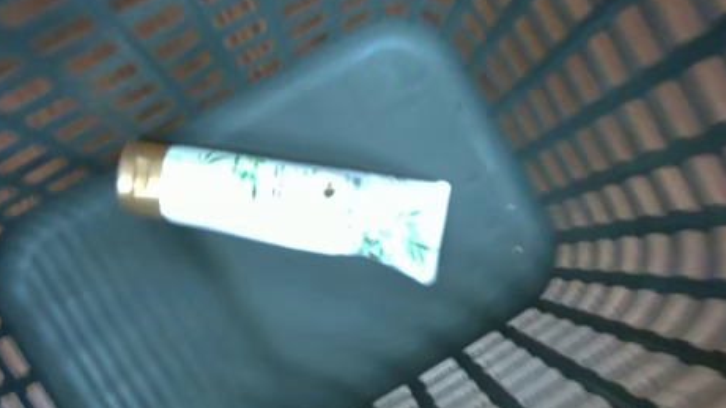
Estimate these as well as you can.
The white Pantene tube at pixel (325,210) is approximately 5.4 cm in width.
